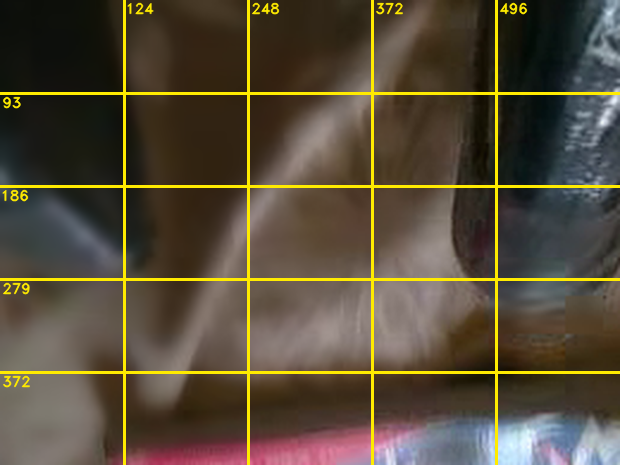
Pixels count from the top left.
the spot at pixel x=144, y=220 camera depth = 110 mm
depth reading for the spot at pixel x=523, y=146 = 67 mm
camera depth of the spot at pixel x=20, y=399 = 220 mm
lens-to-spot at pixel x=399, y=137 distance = 191 mm
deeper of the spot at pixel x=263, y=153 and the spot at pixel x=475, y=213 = The spot at pixel x=263, y=153
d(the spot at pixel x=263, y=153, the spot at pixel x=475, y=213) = 112 mm
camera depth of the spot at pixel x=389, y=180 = 192 mm
